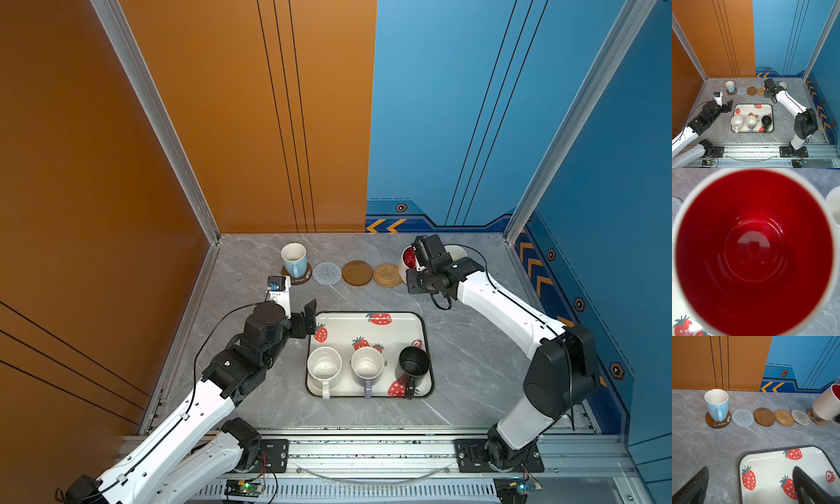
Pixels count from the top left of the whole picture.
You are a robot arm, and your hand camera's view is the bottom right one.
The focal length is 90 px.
### Is the brown disc located at <713, 423> on the gripper's right or left side?
left

### In the approach direction, what's the distance between the fingertips and the brown disc located at <713, 423>?
28.2 cm

